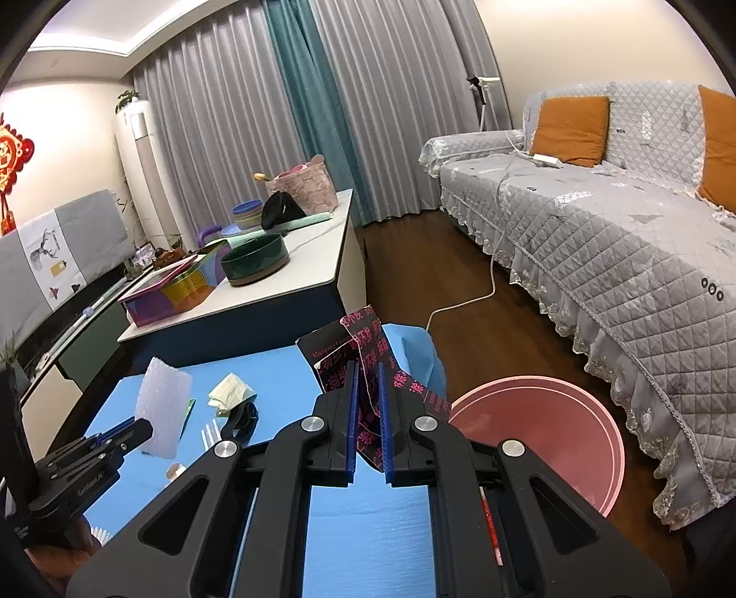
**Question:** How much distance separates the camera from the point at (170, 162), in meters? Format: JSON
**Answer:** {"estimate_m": 1.784}

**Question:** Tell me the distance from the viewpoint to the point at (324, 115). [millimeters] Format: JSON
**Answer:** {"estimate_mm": 1758}

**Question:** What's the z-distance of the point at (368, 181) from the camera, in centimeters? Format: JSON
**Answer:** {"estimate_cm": 205.7}

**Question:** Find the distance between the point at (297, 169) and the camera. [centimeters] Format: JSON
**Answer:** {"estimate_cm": 91.3}

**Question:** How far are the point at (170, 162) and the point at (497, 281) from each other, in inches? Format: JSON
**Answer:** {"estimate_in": 102.5}

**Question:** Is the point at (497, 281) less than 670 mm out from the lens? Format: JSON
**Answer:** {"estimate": false}

